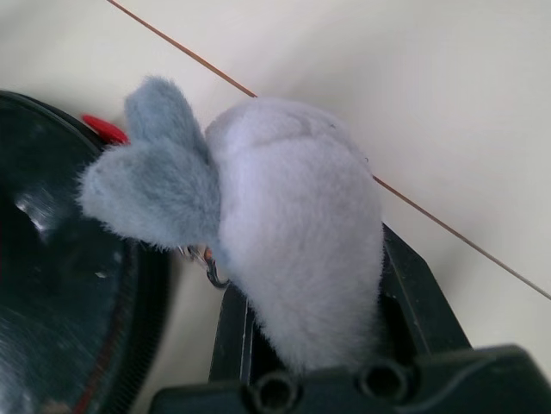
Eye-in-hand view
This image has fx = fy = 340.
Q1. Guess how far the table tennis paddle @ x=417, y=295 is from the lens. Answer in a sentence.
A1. I don't see the table tennis paddle anywhere in the frame.

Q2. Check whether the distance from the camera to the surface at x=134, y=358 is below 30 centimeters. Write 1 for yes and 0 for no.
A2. 1

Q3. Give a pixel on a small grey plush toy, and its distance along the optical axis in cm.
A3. x=293, y=241, 5.7 centimeters

